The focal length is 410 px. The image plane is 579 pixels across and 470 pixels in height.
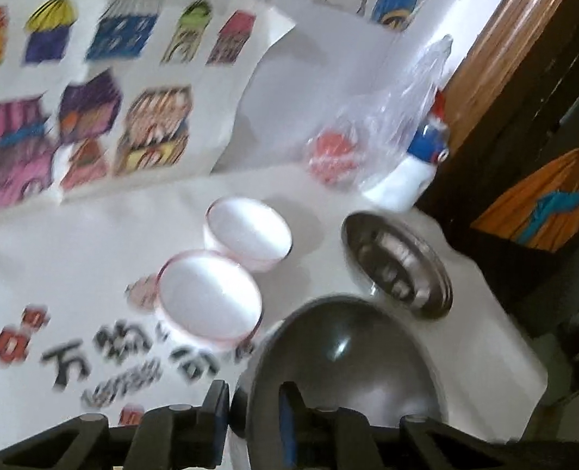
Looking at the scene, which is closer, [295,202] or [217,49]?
[217,49]

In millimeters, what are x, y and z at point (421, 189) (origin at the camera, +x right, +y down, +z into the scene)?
(199, -73, 594)

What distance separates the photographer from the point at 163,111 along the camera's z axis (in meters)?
0.378

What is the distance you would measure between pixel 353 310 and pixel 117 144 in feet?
0.946

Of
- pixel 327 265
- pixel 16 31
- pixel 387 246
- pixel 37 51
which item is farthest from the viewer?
pixel 387 246

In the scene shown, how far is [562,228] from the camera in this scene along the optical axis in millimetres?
1146

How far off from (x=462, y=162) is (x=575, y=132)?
400 mm

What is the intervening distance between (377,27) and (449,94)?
18.6 cm

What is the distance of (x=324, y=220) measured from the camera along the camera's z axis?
0.529 m

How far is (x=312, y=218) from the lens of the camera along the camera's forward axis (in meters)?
0.520

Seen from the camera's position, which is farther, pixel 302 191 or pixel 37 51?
pixel 302 191

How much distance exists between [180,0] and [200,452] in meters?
0.334

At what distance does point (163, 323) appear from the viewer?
0.954ft

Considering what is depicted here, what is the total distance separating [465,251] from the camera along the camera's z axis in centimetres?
106.4

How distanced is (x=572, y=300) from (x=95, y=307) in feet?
7.034

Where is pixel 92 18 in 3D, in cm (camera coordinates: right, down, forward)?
(-14.2, -17.0, 25.0)

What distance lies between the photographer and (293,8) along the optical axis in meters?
0.384

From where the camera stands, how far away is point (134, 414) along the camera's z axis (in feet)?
0.833

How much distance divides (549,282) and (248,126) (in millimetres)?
1561

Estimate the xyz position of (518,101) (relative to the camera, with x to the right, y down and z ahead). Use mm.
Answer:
(447, -273, 674)

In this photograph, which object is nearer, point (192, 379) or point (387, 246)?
point (192, 379)

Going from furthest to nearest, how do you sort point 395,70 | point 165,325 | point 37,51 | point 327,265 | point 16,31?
1. point 395,70
2. point 327,265
3. point 165,325
4. point 37,51
5. point 16,31

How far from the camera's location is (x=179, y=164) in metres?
0.440
